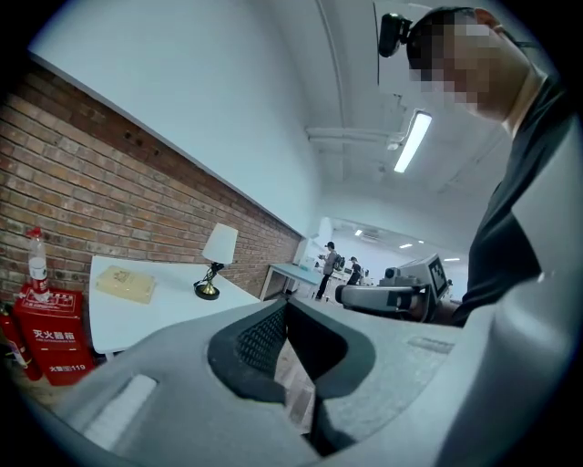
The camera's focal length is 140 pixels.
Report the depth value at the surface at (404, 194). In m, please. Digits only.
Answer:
2.779
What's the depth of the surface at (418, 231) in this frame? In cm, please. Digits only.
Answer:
253.7
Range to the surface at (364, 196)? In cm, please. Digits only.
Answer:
313.3
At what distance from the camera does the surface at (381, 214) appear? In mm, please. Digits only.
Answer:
2915
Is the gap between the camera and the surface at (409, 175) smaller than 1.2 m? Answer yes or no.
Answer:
No.
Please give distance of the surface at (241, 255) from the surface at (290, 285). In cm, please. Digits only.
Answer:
210.1
